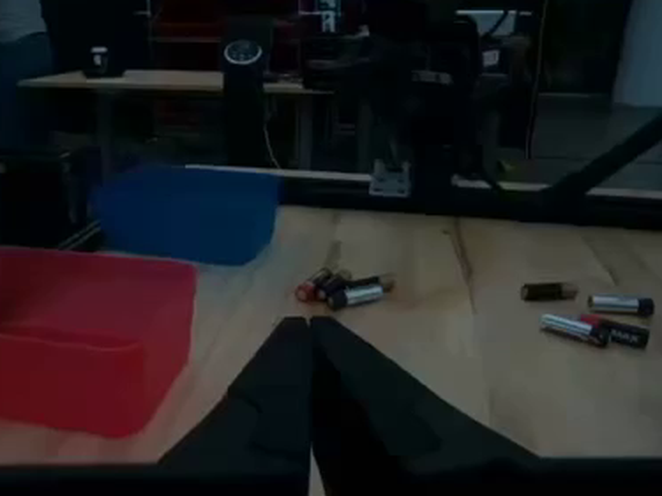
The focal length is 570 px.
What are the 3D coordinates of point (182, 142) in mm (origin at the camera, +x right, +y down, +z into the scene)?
(-987, -702, 3699)

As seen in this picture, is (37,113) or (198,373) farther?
(37,113)

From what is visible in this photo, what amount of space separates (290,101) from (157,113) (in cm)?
105.4

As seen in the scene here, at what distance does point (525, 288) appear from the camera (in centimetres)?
54.6

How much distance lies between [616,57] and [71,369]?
5.004 meters

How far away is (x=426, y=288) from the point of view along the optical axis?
21.86 inches

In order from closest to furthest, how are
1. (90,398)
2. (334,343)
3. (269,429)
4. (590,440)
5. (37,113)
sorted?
(269,429) < (334,343) < (90,398) < (590,440) < (37,113)

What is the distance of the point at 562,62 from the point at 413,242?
4.464m

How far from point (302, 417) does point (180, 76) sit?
3.338m

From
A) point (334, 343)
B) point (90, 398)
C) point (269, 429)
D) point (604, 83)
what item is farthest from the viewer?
point (604, 83)

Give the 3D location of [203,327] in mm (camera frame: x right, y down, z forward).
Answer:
(-106, 66, 465)

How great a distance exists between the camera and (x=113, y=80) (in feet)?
10.197

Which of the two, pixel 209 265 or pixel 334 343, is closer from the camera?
pixel 334 343

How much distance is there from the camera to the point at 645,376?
435mm

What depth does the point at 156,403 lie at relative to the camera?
36.2cm

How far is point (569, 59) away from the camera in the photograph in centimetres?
455.9

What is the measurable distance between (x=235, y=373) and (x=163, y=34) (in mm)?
3713

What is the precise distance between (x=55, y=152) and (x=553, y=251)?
2331 millimetres

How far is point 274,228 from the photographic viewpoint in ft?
2.266

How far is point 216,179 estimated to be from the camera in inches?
27.04

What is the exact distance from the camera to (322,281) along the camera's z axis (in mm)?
530

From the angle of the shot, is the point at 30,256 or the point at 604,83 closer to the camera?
the point at 30,256

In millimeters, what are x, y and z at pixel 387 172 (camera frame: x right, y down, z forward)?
(79, -110, 841)
